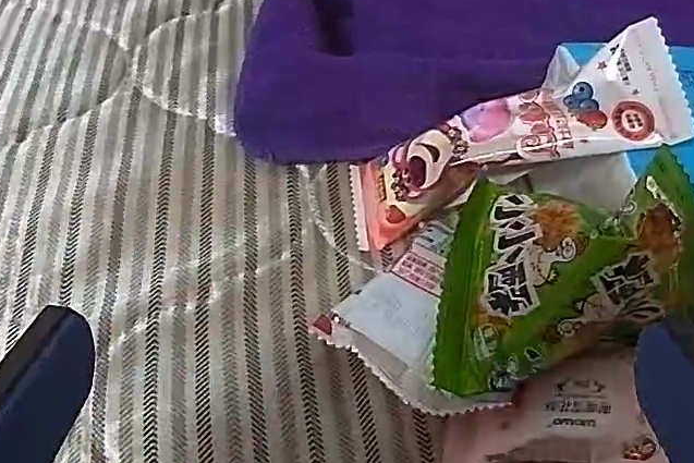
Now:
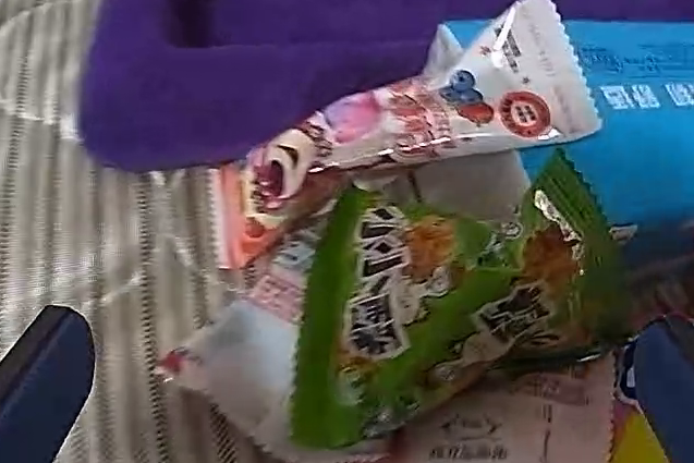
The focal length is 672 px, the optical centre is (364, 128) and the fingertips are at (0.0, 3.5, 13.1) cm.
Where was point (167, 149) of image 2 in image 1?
[312, 146]
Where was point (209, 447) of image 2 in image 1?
[350, 398]
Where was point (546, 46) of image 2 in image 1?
[653, 64]
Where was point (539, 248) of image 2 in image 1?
[649, 224]
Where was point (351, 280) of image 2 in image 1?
[488, 253]
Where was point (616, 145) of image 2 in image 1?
out of view
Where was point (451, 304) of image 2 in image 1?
[576, 268]
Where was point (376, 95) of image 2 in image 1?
[508, 102]
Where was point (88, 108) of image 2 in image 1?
[241, 107]
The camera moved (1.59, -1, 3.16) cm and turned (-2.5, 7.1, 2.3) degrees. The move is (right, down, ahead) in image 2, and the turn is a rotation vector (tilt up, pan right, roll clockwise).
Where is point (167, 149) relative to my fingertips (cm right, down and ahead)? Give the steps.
Match in image 1: (312, 146)
Lens distortion: too large to triangulate
Estimated depth ~ 21.5 cm
Right of the camera ~ -6.5 cm
Down from the camera ~ 0.7 cm
From the fingertips = (right, down, depth) - fingertips = (-6.5, 0.7, 21.5) - (0.0, 3.5, 13.1) = (-6.5, -2.8, 8.4) cm
Between the fingers? no
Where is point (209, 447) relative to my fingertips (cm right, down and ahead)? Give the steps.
Match in image 1: (350, 398)
Lens distortion: too large to triangulate
Estimated depth ~ 16.3 cm
Right of the camera ~ -4.2 cm
Down from the camera ~ 8.6 cm
From the fingertips = (right, down, depth) - fingertips = (-4.2, 8.6, 16.3) - (0.0, 3.5, 13.1) = (-4.2, 5.1, 3.2) cm
Between the fingers? no
